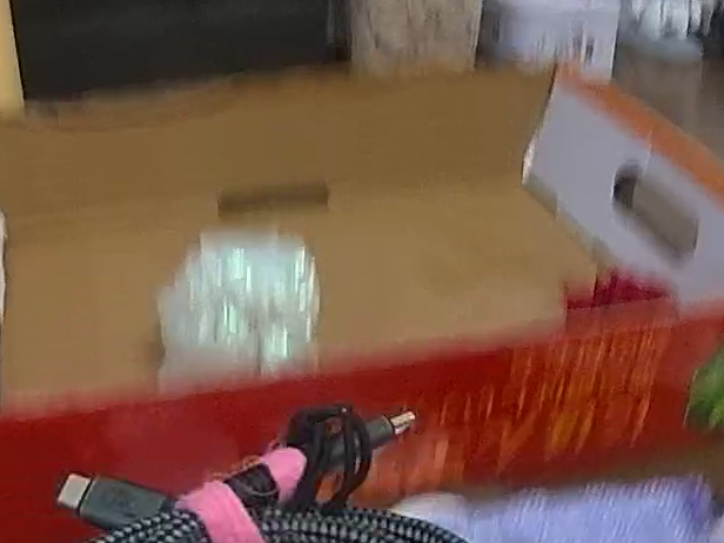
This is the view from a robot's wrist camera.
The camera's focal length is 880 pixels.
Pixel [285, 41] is 3.2 centimeters above the table.
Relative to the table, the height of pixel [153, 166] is 3.3 centimeters.
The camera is 21.4 centimeters above the table.
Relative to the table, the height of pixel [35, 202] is 2.1 centimeters.
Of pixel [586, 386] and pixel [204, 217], pixel [204, 217] is lower.
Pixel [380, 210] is 0.0 centimeters above the table.
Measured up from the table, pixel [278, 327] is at 3.8 centimeters.
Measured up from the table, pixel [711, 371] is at 4.4 centimeters.
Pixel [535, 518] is 4.4 centimeters above the table.
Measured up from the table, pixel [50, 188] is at 2.8 centimeters.
